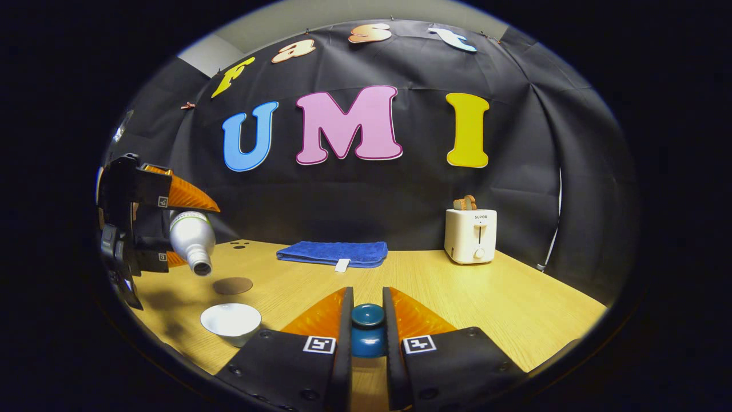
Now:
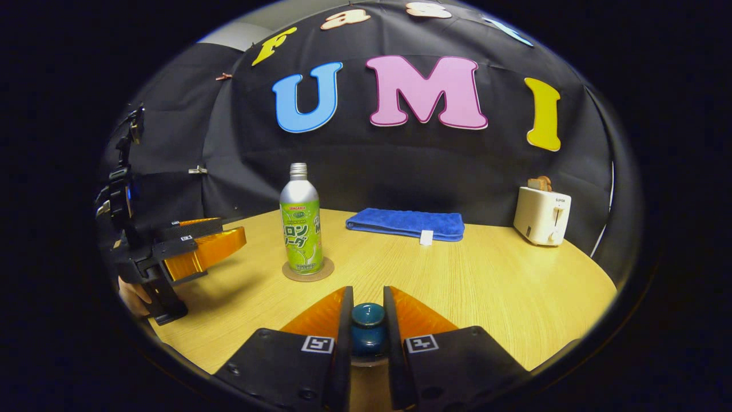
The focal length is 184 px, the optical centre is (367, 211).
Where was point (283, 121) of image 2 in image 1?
[229, 159]
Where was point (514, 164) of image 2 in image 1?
[437, 187]
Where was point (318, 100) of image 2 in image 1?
[256, 140]
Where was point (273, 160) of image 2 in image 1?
[220, 196]
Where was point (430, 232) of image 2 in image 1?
[346, 260]
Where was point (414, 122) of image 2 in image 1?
[334, 159]
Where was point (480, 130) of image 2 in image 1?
[395, 159]
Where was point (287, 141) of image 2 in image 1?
[232, 178]
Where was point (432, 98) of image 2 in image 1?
[349, 133]
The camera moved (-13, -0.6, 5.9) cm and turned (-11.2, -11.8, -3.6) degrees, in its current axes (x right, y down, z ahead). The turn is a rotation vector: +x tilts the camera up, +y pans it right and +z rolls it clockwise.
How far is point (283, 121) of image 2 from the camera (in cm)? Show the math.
Same point in image 1: (229, 159)
Lens distortion: too large to triangulate
Estimated depth: about 65.0 cm
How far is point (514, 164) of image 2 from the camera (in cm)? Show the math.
Same point in image 1: (437, 187)
Lens distortion: too large to triangulate
Estimated depth: about 45.6 cm
